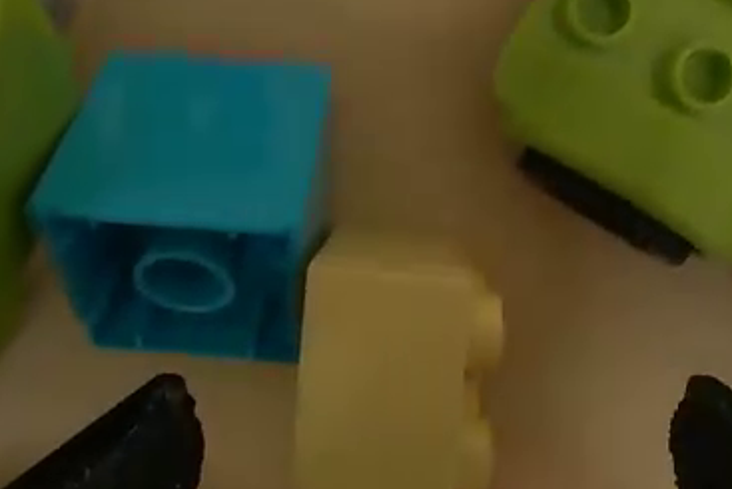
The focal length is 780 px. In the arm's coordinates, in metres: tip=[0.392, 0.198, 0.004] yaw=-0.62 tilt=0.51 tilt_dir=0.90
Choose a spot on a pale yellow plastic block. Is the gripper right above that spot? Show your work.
Pale yellow plastic block: at (403, 328)
Spot straight below the gripper: (432, 420)
Error right in the image ~ -0.003 m
Error up in the image ~ 0.011 m
Image right, in the arm's axes = (cos(yaw), sin(yaw)) = (cos(-0.62), sin(-0.62)) = (0.814, -0.581)
Image up, in the arm's axes = (-sin(yaw), cos(yaw)) = (0.581, 0.814)
Move = error right * image right + error up * image up = -0.003 * (0.814, -0.581) + 0.011 * (0.581, 0.814) = (0.004, 0.011) m
Target = tip + move = (0.392, 0.198) + (0.004, 0.011) = (0.396, 0.209) m
Length of the move = sqrt(0.004**2 + 0.011**2) = 0.012 m
Lined up (within 0.02 m)? 0.012 < 0.02, so yes
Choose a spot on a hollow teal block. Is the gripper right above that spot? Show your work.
Hollow teal block: at (178, 204)
Spot straight below the gripper: (432, 420)
Error right in the image ~ -0.031 m
Error up in the image ~ 0.026 m
Image right, in the arm's axes = (cos(yaw), sin(yaw)) = (cos(-0.62), sin(-0.62)) = (0.814, -0.581)
Image up, in the arm's axes = (-sin(yaw), cos(yaw)) = (0.581, 0.814)
Move = error right * image right + error up * image up = -0.031 * (0.814, -0.581) + 0.026 * (0.581, 0.814) = (-0.010, 0.039) m
Target = tip + move = (0.392, 0.198) + (-0.010, 0.039) = (0.382, 0.237) m
Length of the move = sqrt((-0.010)**2 + 0.039**2) = 0.040 m
Lined up (within 0.02 m)? 0.040 >= 0.02, so no
